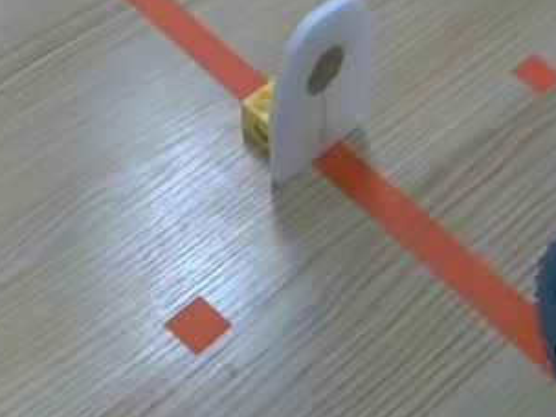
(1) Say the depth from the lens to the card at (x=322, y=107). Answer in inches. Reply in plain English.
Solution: It's roughly 12.7 inches from the lens.
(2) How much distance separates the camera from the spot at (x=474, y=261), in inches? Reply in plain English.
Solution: That's 12.6 inches.
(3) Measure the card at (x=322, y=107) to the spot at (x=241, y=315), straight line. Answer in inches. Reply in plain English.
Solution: Estimated: 3.8 inches.
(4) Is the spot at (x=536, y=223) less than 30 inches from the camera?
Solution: yes
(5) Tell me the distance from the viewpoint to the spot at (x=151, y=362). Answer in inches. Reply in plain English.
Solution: The camera is 11.5 inches from the spot at (x=151, y=362).
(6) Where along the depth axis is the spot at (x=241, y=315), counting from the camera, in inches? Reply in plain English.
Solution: Around 12.0 inches.
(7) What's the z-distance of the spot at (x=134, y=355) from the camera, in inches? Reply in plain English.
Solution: About 11.5 inches.
